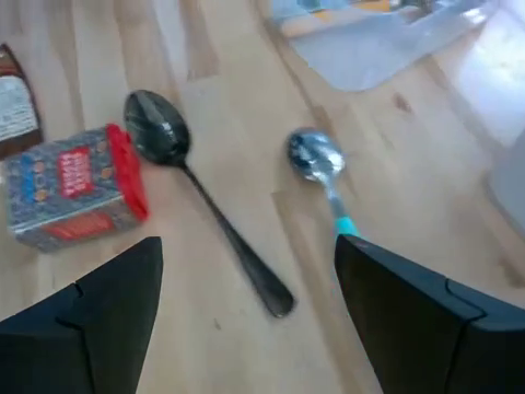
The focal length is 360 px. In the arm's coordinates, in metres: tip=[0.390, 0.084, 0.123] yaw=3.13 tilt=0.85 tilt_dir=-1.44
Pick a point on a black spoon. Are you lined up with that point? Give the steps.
Black spoon: at (155, 124)
Spot straight below the gripper: (273, 319)
Gap right in the image ≈ -0.080 m
Gap up in the image ≈ 0.139 m
Image right, in the arm's axes = (cos(yaw), sin(yaw)) = (cos(3.13), sin(3.13)) = (-1.000, 0.012)
Image up, in the arm's axes = (-sin(yaw), cos(yaw)) = (-0.012, -1.000)
Move = gap right × image right + gap up × image up = -0.080 × (-1.000, 0.012) + 0.139 × (-0.012, -1.000) = (0.078, -0.140) m
Goal = tip + move = (0.390, 0.084) + (0.078, -0.140) = (0.468, -0.056) m
Length of the move = √(0.078² + (-0.140)²) = 0.160 m
Lined up (within 0.02 m)? 0.160 ≥ 0.02, so no
